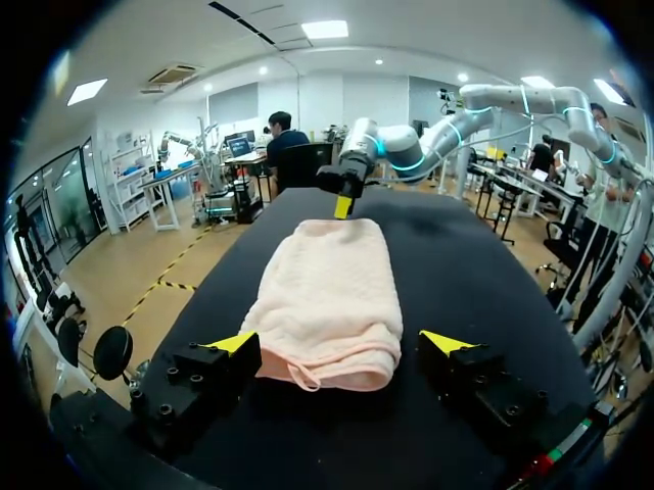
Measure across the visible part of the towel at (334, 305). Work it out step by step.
Actual span ≈ 17.6 cm
Edge pixels: (253, 305), (399, 305)
Apparent span = 399 − 253 = 146 px
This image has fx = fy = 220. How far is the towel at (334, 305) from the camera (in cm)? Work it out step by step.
Depth = focal length × actual span / apparent span = 220 × 17.6 / 146 = 26.5 cm
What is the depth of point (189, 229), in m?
2.243
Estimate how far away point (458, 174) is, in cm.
213.1
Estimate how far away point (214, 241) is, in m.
1.972
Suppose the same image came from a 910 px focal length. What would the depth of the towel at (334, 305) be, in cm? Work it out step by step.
Depth = focal length × actual span / apparent span = 910 × 17.6 / 146 = 109.7 cm
